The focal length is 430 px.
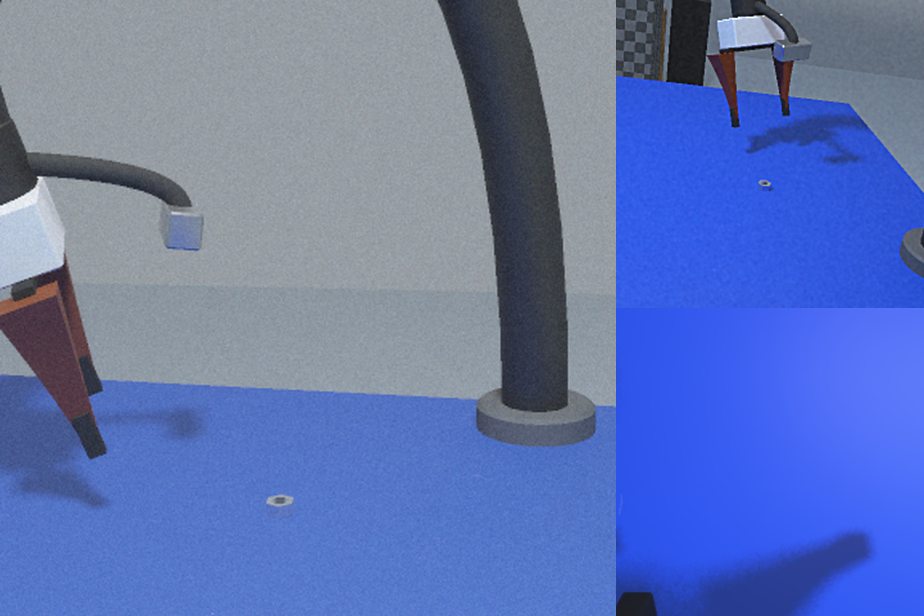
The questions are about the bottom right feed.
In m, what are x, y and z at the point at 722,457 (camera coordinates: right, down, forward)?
(-0.019, -0.002, 0.177)

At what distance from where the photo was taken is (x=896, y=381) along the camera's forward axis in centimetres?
15.8

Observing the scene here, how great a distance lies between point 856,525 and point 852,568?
0.018m

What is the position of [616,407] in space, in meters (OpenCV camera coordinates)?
(-0.062, -0.022, 0.182)

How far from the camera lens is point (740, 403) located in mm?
171

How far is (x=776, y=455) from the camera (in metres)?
0.172

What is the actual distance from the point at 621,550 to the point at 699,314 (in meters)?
0.105

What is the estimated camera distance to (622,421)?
0.183m

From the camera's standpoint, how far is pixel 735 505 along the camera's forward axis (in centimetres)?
17.9

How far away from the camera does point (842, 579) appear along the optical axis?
175 mm

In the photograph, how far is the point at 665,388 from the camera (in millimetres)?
177

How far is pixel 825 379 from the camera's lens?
16.3cm

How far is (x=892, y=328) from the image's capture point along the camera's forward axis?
155 mm

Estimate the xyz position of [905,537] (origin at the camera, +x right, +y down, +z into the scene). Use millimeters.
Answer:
(54, 30, 167)
